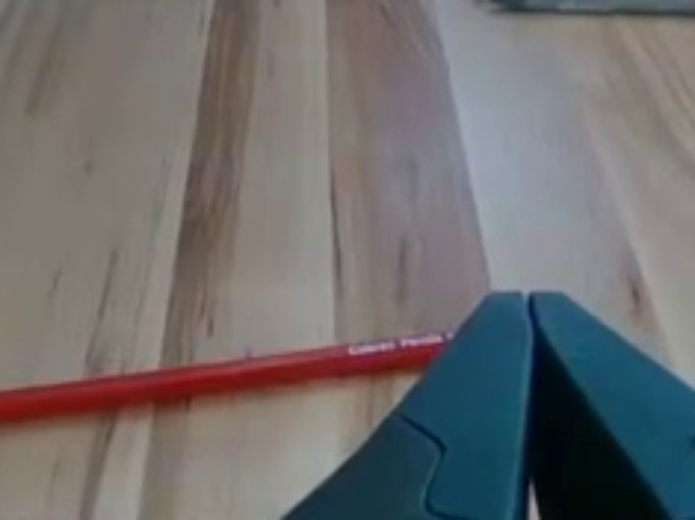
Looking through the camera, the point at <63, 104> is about 32.6 cm away.
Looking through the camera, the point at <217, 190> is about 29.4 cm away.
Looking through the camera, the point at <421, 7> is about 37.2 cm away.
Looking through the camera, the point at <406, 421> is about 7.4 cm away.
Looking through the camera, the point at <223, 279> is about 26.8 cm away.
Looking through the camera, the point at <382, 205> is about 28.9 cm away.
